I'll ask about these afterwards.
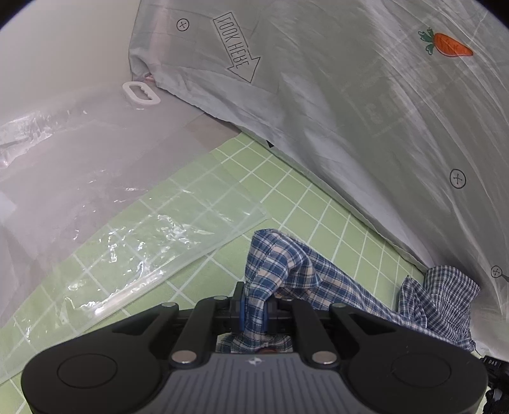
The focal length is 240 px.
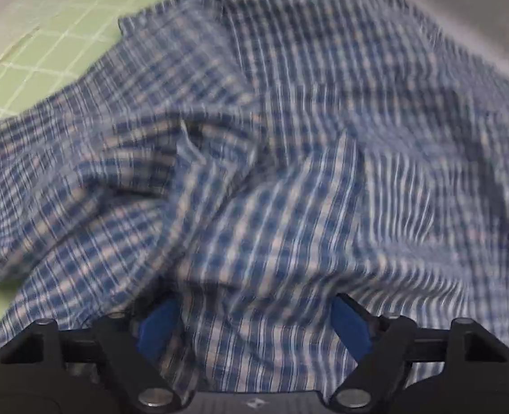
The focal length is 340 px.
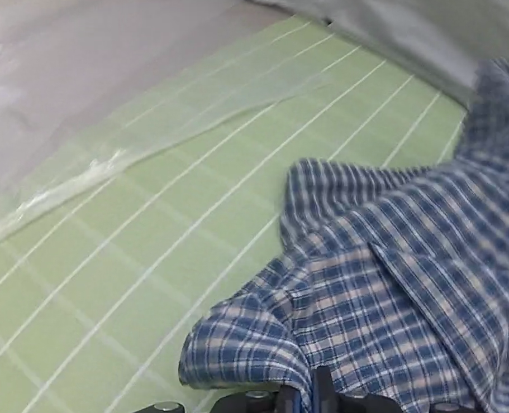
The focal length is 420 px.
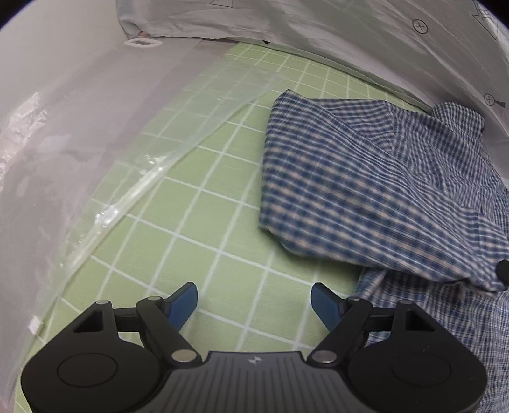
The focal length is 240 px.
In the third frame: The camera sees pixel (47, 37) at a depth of forty-three centimetres.
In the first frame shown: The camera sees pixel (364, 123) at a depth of twenty-seven centimetres.
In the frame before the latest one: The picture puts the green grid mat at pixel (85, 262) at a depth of twenty-five centimetres.
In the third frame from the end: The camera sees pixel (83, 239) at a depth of thirteen centimetres.
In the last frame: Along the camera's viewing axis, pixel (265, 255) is eighteen centimetres out.
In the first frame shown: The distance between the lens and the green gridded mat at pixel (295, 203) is thirty-one centimetres.
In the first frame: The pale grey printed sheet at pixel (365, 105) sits twenty-five centimetres from the camera.
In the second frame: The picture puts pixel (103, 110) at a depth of twenty-one centimetres.
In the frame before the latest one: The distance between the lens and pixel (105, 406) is twenty centimetres.
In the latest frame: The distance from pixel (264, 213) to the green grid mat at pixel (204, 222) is five centimetres.
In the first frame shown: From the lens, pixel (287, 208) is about thirty-one centimetres away.
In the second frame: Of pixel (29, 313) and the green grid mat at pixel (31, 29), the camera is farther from the green grid mat at pixel (31, 29).
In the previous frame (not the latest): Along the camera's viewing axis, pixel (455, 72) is forty-four centimetres out.
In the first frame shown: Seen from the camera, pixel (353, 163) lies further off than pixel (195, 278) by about ten centimetres.
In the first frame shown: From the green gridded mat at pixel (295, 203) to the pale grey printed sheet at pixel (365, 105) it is seventeen centimetres.
